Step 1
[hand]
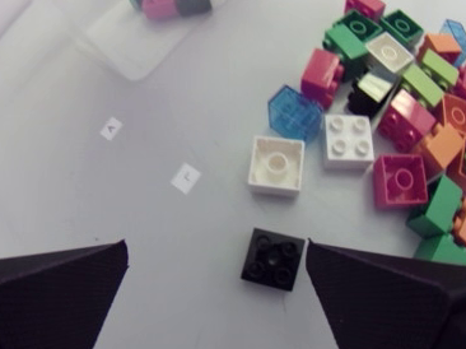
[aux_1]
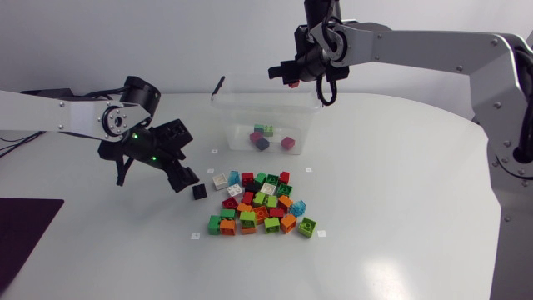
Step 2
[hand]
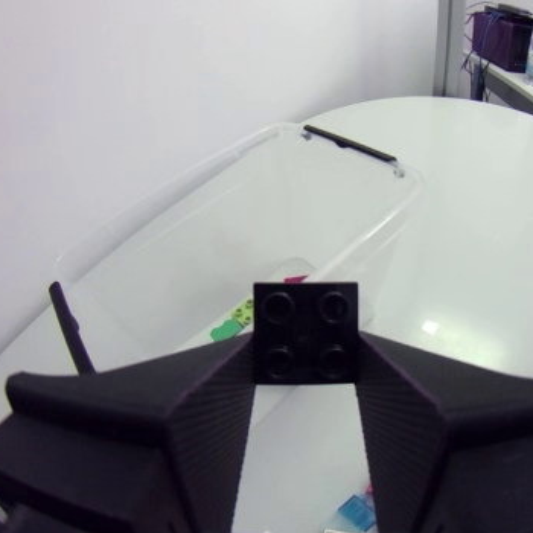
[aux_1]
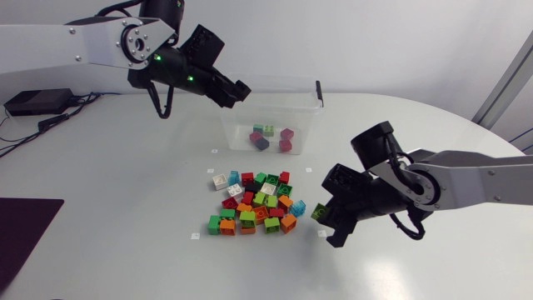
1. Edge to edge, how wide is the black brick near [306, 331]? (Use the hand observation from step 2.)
1.2 inches
